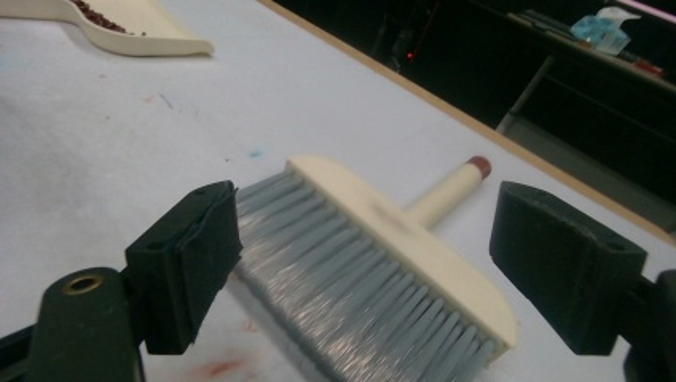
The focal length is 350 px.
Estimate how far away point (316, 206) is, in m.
0.20
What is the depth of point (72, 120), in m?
0.22
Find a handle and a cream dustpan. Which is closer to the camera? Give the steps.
Handle: at (461, 182), depth ~ 26.9 cm
Cream dustpan: at (142, 23), depth ~ 36.2 cm
Comparison: 26.9 < 36.2
Closer: handle
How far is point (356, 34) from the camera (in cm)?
146.4
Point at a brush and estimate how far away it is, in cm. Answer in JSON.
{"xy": [388, 309], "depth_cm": 16.5}
